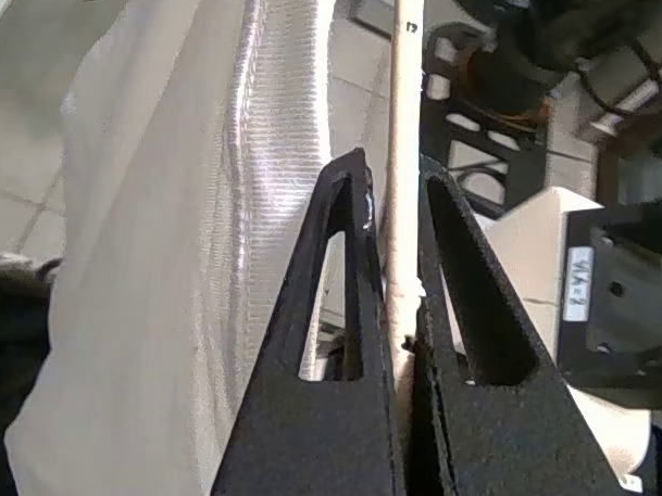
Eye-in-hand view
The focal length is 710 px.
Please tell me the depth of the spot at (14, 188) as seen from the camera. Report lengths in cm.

The spot at (14, 188) sits about 124.0 centimeters away.

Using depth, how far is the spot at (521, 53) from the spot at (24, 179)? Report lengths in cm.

About 96.0 centimeters apart.

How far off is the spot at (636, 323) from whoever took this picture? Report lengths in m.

Looks like 0.313 meters.

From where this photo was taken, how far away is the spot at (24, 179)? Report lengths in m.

About 1.253 meters.

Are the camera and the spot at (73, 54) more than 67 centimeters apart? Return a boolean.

True

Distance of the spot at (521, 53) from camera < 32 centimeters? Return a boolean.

False

